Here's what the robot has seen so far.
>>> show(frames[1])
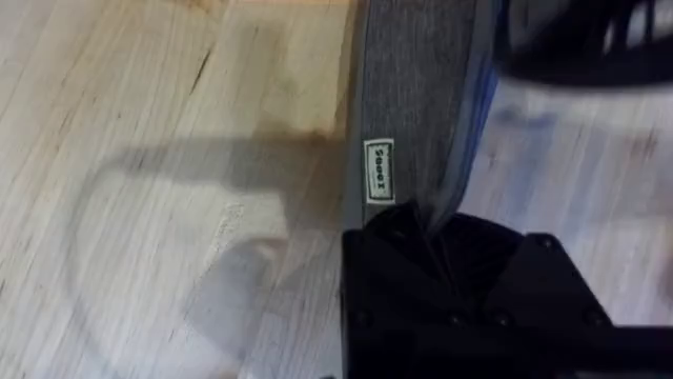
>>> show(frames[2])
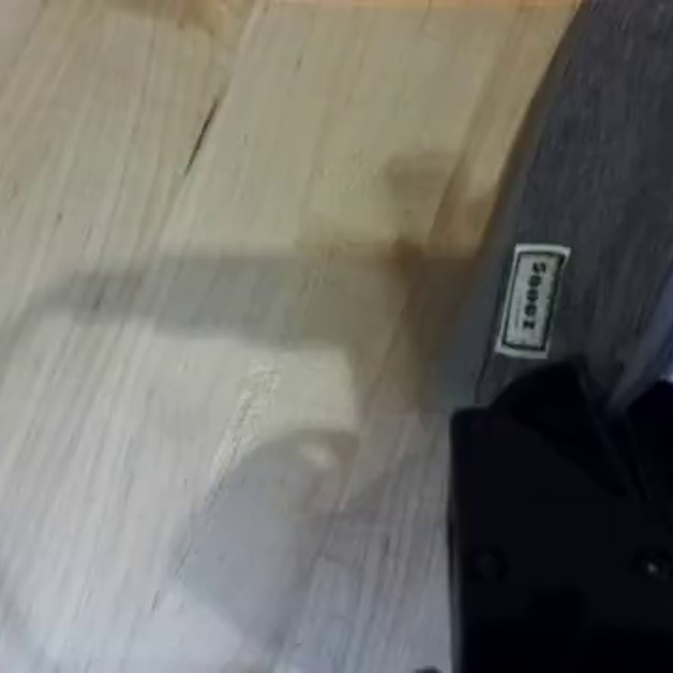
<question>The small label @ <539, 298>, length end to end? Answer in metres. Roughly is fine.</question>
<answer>0.03</answer>
